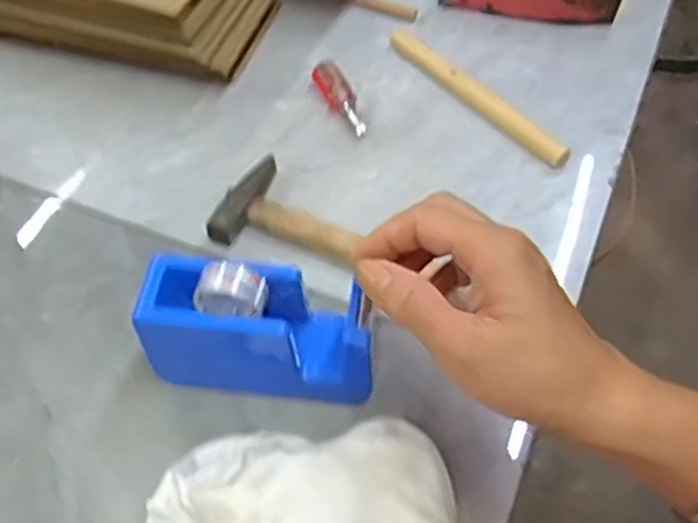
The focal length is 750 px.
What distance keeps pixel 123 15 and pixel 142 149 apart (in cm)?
9.8

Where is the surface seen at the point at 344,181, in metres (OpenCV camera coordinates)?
(-0.003, -0.058, 0.538)

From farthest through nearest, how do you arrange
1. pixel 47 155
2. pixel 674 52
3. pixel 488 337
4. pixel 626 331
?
1. pixel 674 52
2. pixel 626 331
3. pixel 47 155
4. pixel 488 337

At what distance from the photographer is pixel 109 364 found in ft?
1.510

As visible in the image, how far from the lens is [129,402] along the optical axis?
0.446 m

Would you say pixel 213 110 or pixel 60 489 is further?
pixel 213 110

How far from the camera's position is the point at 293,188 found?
0.538 metres

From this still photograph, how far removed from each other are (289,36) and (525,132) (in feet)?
0.692

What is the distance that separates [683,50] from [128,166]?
1.405 meters

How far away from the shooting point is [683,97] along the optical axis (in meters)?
1.465

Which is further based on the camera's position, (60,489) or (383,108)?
(383,108)

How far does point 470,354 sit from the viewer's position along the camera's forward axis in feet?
1.018

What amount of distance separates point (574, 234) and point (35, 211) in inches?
14.67

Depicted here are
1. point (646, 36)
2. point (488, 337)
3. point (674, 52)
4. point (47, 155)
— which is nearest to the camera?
point (488, 337)

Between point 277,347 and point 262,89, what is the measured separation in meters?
0.271

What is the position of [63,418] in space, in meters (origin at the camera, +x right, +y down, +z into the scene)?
(-0.168, 0.092, 0.439)

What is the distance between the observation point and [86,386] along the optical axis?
1.480ft

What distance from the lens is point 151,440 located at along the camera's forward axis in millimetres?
433

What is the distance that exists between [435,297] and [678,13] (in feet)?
4.947

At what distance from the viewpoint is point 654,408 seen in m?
0.307

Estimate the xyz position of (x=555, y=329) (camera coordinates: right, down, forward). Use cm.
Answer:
(8.5, 2.8, 30.8)

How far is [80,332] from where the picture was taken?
0.474 metres

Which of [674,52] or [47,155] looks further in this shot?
[674,52]
